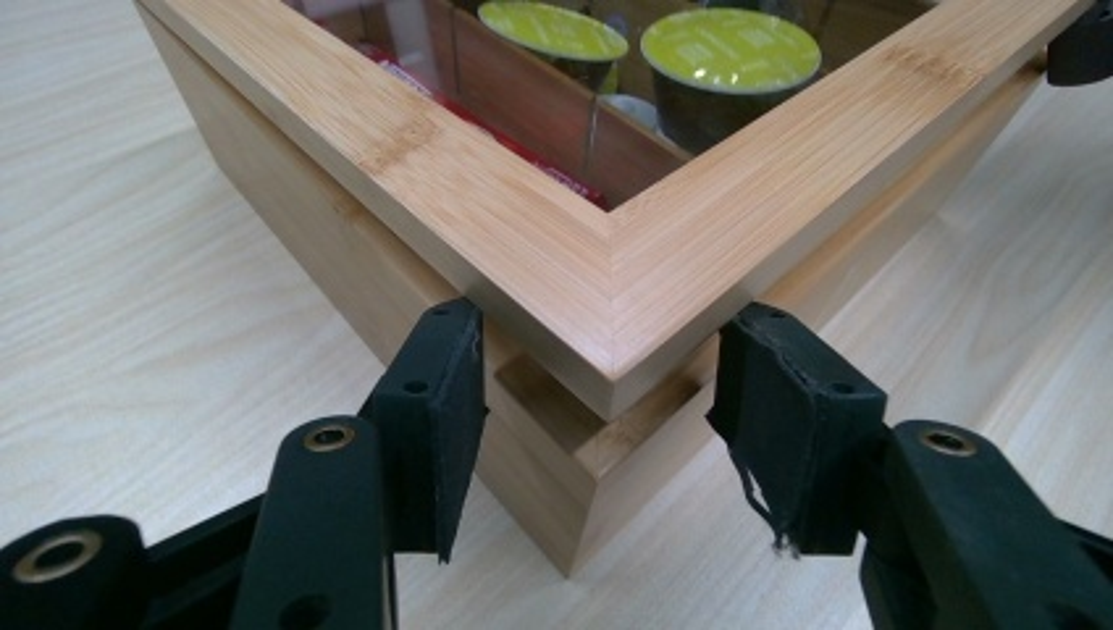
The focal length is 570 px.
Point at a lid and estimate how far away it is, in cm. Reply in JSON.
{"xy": [731, 51], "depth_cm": 16.9}
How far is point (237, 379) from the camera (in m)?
0.19
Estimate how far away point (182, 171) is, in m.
0.25
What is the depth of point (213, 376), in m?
0.19
